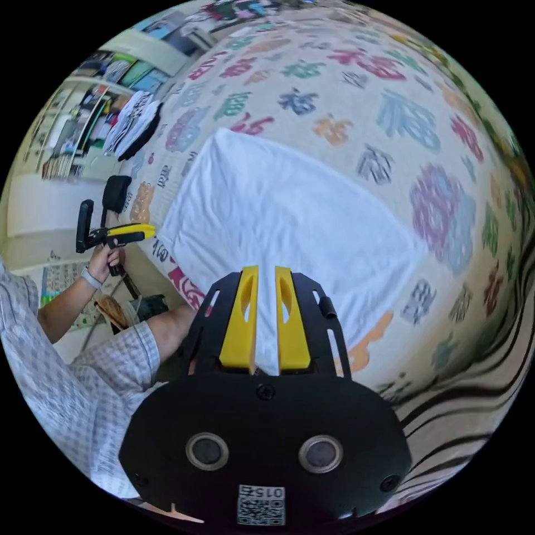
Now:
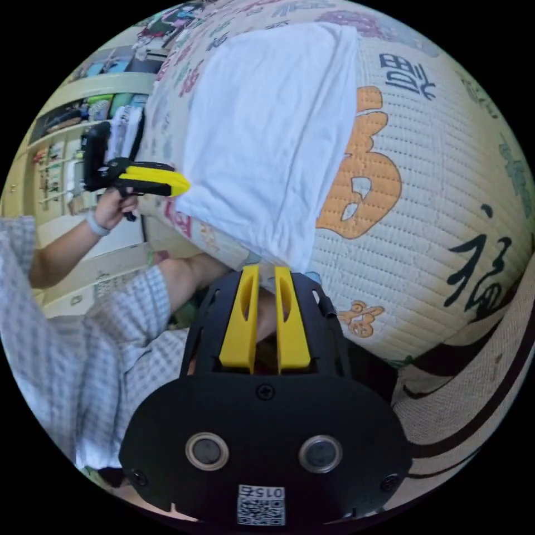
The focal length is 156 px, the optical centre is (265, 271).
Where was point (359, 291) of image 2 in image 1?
hidden
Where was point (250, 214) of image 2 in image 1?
hidden
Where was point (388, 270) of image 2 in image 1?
hidden
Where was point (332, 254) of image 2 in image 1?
hidden
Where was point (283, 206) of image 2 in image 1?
hidden
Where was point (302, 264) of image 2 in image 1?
hidden
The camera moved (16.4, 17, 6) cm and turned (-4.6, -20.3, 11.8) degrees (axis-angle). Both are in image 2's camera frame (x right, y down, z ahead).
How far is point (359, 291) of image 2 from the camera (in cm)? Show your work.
Match in image 1: hidden, so can't triangulate
Depth ≈ 13.4 cm
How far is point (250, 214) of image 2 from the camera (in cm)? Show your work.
Match in image 1: hidden, so can't triangulate
Depth ≈ 18.2 cm
